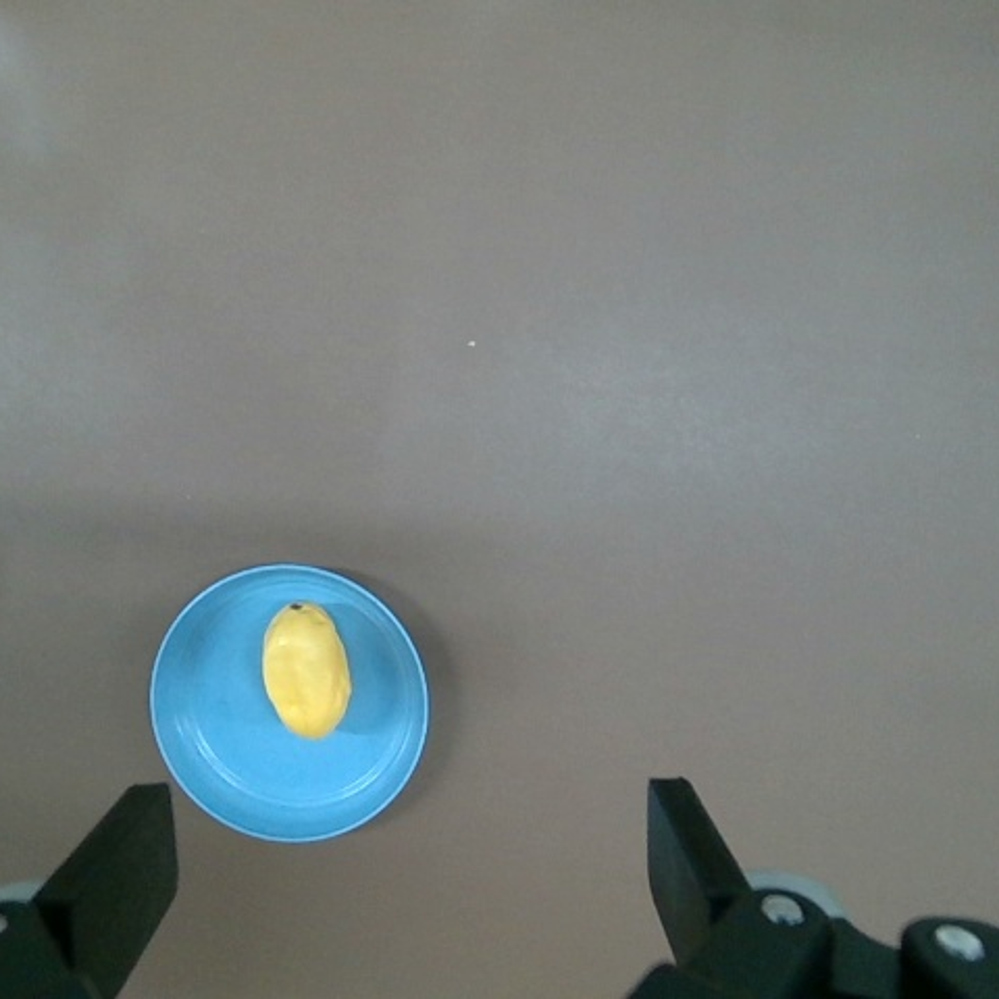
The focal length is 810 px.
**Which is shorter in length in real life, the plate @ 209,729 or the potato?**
the potato

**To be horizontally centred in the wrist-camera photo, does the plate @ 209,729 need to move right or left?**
right

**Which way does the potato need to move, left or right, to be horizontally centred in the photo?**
right

